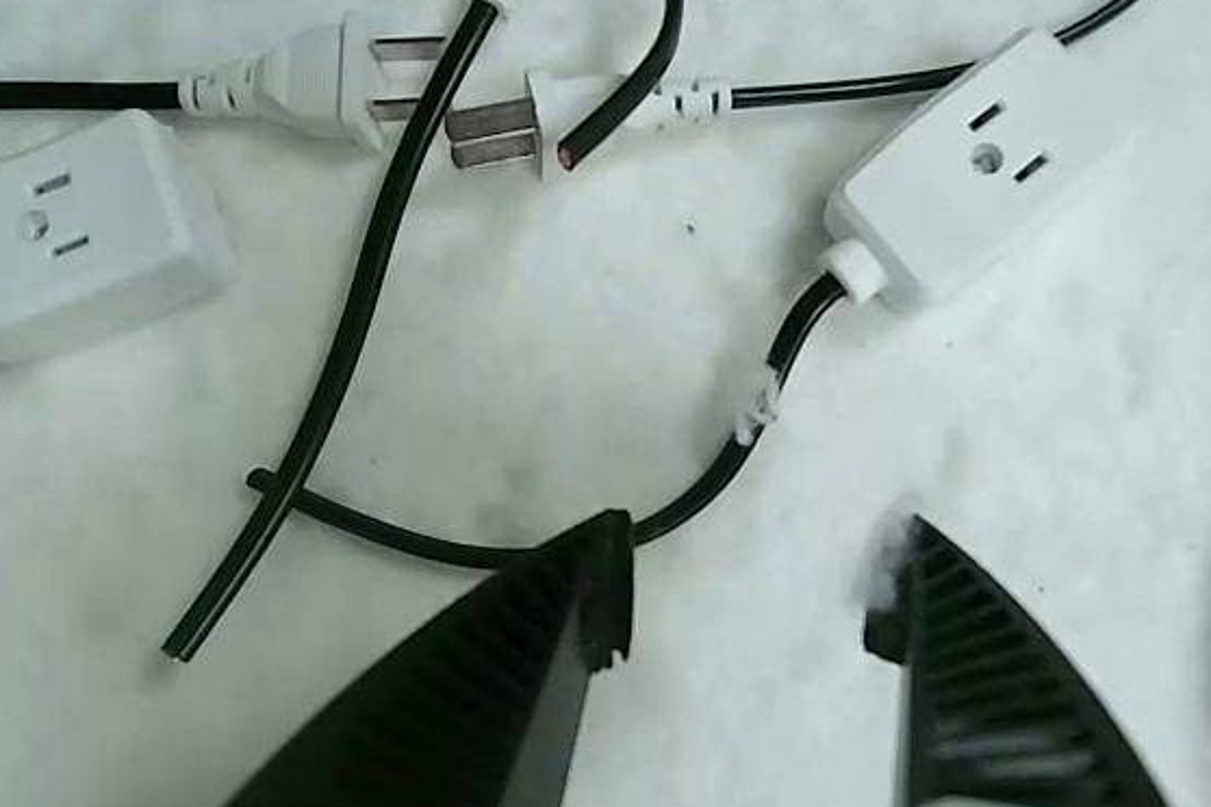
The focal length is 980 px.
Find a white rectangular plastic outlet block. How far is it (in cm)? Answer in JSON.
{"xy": [103, 231], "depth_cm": 17.0}
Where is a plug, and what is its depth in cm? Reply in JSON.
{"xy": [521, 129], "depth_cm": 18.1}
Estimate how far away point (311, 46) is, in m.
0.184
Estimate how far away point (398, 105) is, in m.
0.187
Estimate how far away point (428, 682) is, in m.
0.100
